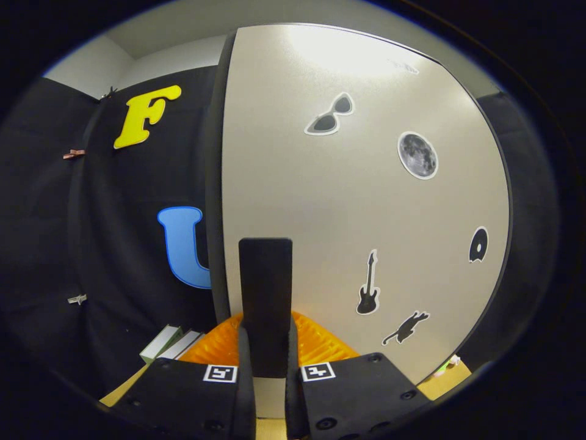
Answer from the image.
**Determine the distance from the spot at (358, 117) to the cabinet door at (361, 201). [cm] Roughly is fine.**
That's roughly 8cm.

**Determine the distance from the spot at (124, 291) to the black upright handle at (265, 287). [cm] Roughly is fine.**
That's roughly 77cm.

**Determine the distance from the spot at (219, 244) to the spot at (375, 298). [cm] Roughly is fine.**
That's roughly 14cm.

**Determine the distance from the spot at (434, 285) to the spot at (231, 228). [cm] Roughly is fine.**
That's roughly 19cm.

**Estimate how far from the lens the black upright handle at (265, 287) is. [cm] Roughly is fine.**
The depth is 11cm.

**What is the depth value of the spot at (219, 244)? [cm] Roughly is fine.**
Estimated at 14cm.

